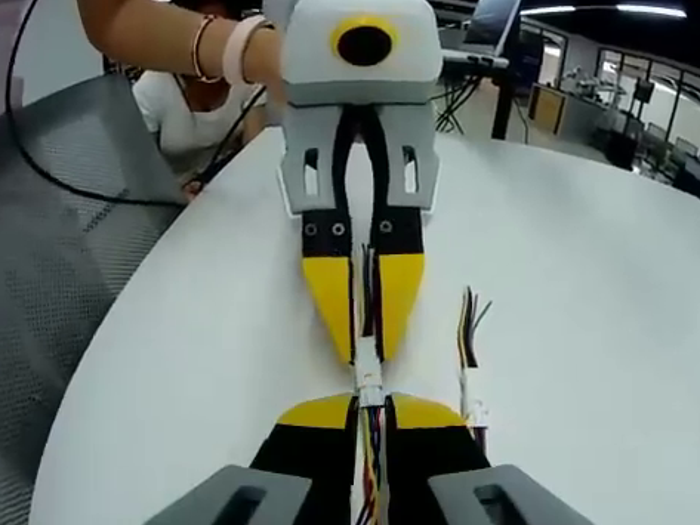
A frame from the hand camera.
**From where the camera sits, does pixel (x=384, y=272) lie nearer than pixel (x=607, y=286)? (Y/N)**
Y

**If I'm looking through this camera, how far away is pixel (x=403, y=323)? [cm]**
Its depth is about 14.4 cm.

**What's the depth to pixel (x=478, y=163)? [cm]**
The depth is 39.4 cm.

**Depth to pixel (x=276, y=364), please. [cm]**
Close to 15.8 cm.

